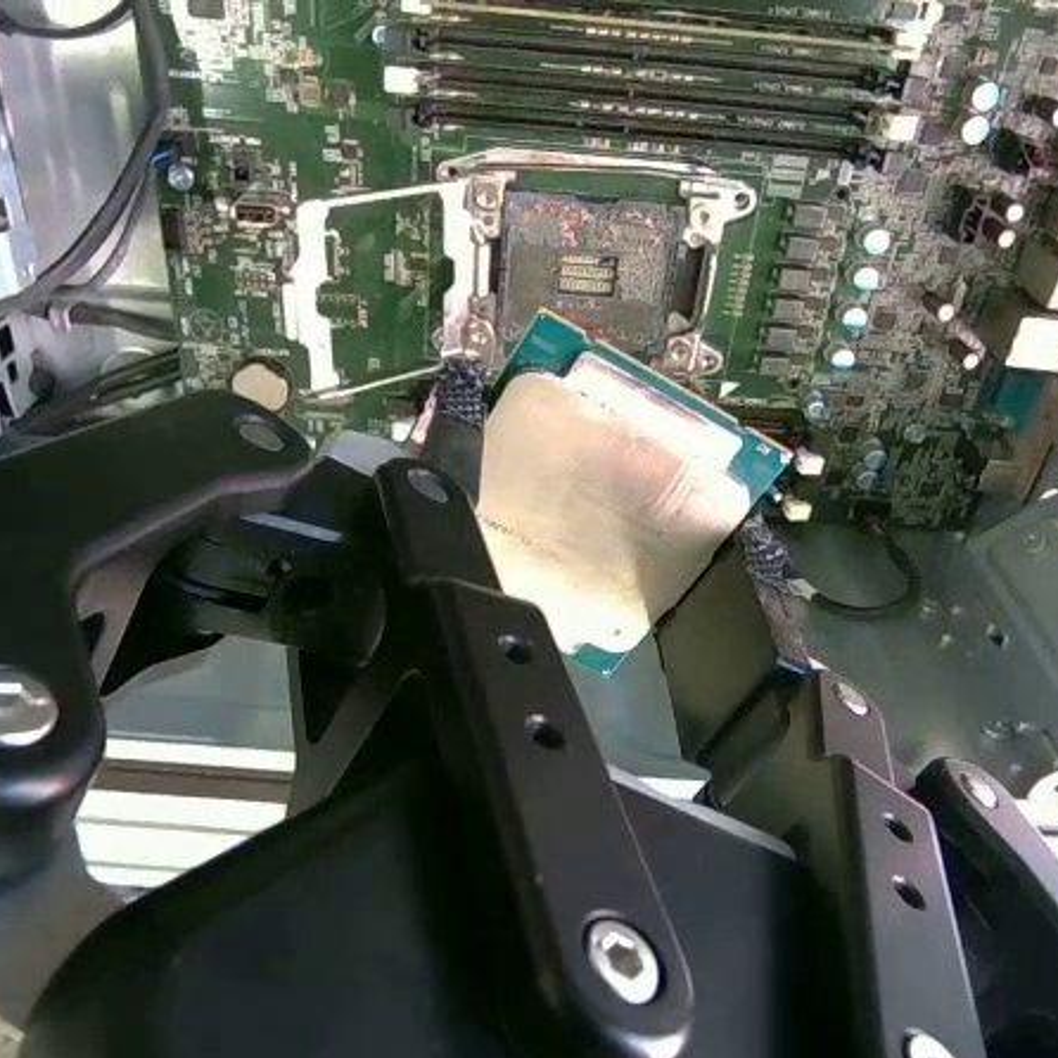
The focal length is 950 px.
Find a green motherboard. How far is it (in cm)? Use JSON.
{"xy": [769, 195], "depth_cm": 30.1}
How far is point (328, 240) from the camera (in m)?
0.31
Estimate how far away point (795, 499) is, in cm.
35.0
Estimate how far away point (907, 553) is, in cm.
35.5
